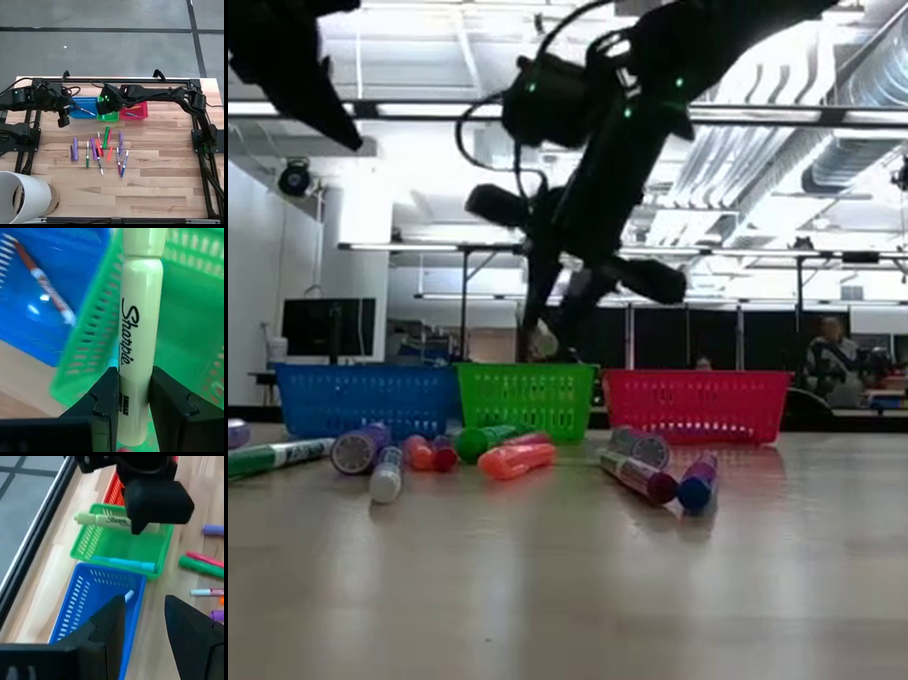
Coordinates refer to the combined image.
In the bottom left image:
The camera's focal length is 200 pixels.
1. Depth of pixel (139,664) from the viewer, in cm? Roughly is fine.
Approximately 30 cm.
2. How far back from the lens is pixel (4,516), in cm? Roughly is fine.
Approximately 178 cm.
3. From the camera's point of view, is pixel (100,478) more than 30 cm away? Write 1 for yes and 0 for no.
1
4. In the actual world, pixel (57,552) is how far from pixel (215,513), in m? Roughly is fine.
Approximately 0.32 m.
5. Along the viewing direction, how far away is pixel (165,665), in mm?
Approximately 291 mm.
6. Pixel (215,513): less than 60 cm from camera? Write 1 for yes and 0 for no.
1
